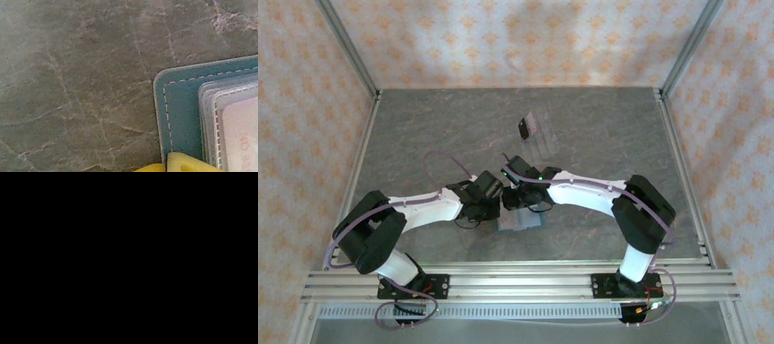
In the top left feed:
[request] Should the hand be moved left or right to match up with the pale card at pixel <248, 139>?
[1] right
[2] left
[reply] [1] right
